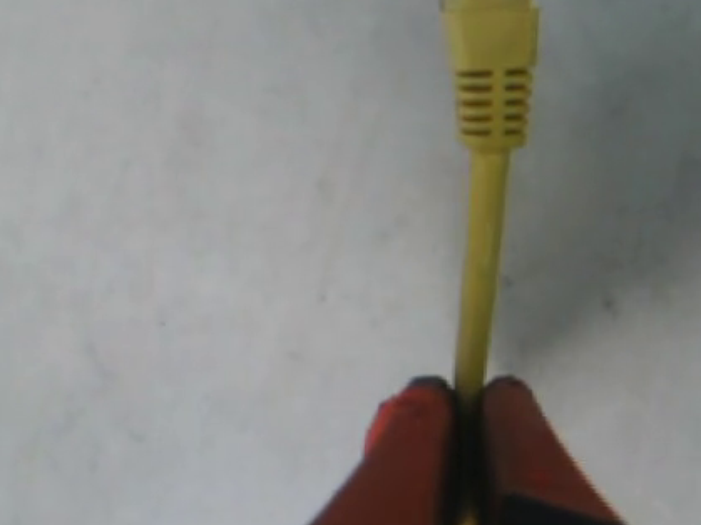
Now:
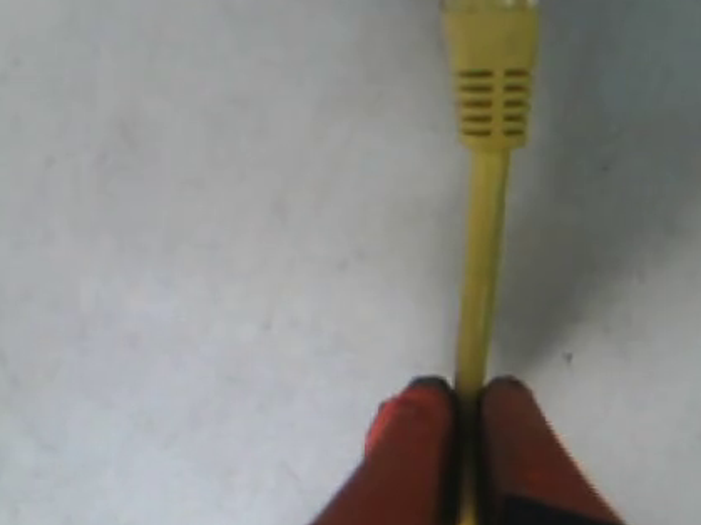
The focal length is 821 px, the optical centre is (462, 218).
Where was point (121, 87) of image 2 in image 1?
[185, 97]
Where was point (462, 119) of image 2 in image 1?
moved
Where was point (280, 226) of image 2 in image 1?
[322, 208]
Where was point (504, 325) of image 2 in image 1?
[532, 288]
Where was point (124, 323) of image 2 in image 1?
[191, 307]
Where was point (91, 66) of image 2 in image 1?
[161, 81]
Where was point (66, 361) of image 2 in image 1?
[141, 347]
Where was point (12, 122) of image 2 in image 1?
[98, 135]
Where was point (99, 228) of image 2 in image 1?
[169, 221]
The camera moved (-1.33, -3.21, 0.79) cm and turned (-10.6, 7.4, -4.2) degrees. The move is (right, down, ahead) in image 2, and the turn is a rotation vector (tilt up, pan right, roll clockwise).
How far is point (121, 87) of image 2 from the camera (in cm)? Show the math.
In image 1: (185, 97)
Lens distortion: small
With the camera's turn undone = (185, 97) rotated by (10.6, -7.4, 4.2) degrees = (60, -103)
Disparity in y = -103 − 87 = -190 px
Pixels from centre = -103 − 218 = -321 px
Depth = (focal length × move down − pixels from centre × move ahead) / disparity = (821 × (-3.21) − (-321) × 0.79) / (-190) = (-2635.41 − (-253.59)) / (-190) = -2381.82 / (-190) = 12.5 cm
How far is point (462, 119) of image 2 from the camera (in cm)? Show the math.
In image 1: it moved, so can't triangulate
Estimated depth ≈ 10.7 cm
